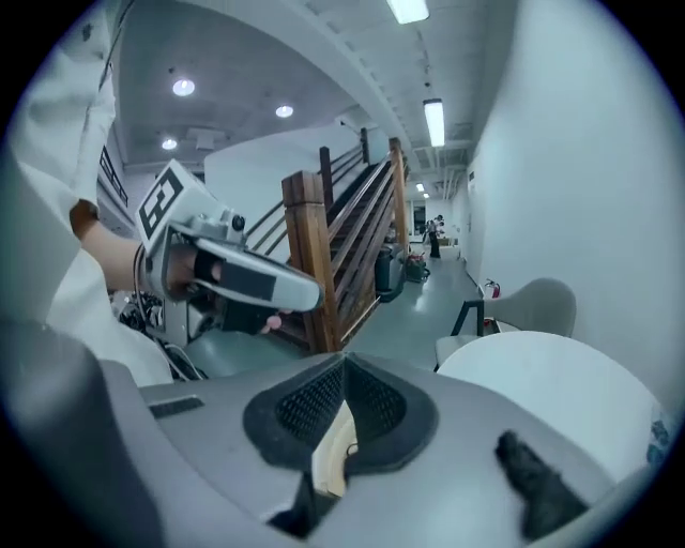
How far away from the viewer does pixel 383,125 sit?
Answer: Approximately 1.74 m.
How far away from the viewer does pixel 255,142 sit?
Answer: Approximately 1.64 m.
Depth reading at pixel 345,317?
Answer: Approximately 1.37 m.
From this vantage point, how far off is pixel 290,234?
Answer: Approximately 0.78 m.
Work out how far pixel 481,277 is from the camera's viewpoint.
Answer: Approximately 1.93 m.
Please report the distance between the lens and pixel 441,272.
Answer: Approximately 3.01 m.
